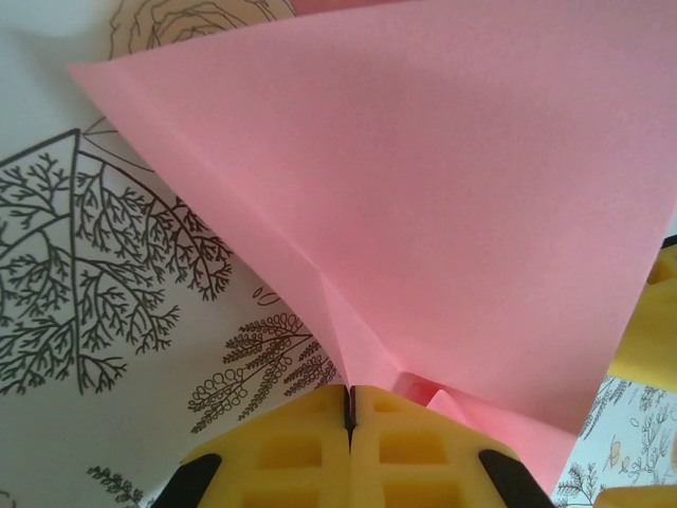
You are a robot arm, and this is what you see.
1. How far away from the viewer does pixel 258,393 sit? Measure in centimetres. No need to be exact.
Approximately 10 cm
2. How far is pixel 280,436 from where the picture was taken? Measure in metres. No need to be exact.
Approximately 0.07 m
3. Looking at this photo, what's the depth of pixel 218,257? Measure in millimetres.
Approximately 88 mm
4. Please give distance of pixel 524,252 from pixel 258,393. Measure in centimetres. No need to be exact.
Approximately 7 cm
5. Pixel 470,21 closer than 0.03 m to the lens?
No
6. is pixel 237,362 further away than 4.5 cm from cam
Yes
